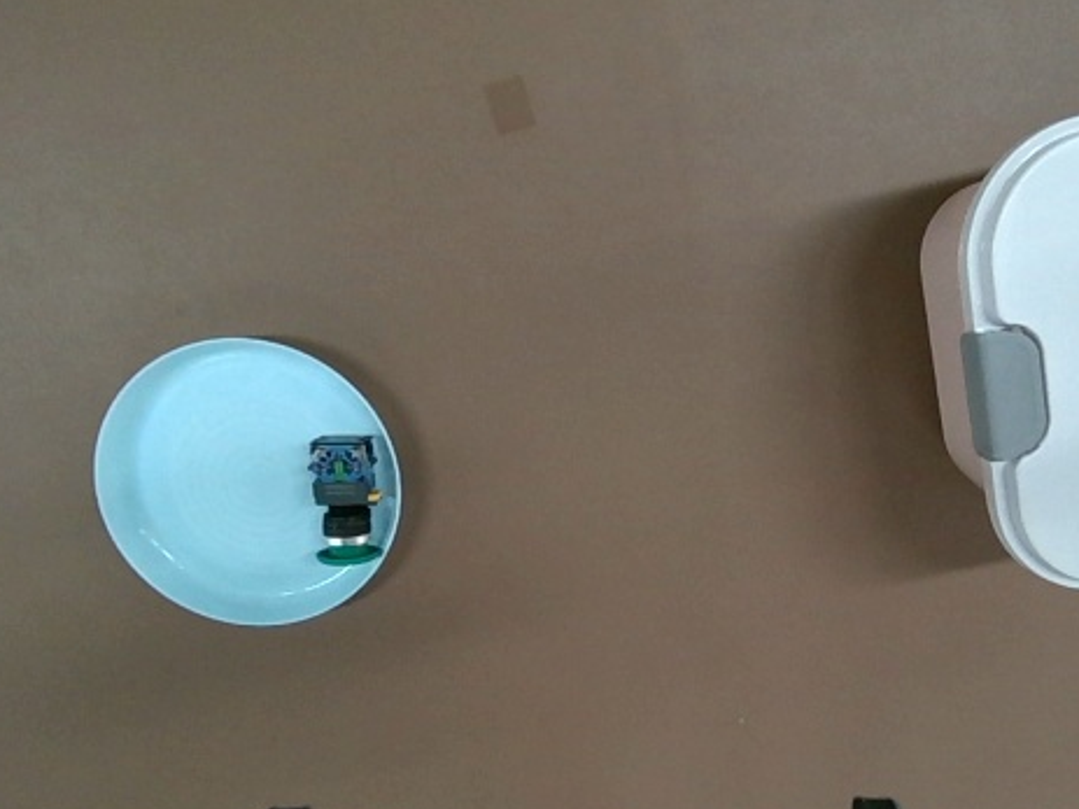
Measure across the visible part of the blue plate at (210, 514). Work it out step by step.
True size ≈ 18.3 cm
Edges: (247, 339), (247, 623)
Size in pixels = 623 − 339 = 284 px
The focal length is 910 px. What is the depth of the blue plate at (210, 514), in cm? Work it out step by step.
Distance = focal length × true size ÷ size in pixels = 910 × 18.3 ÷ 284 = 58.6 cm
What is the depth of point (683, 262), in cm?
55.6
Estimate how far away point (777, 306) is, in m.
0.57
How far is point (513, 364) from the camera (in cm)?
56.5
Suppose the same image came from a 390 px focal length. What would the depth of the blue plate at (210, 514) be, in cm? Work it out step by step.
Distance = focal length × true size ÷ size in pixels = 390 × 18.3 ÷ 284 = 25.1 cm
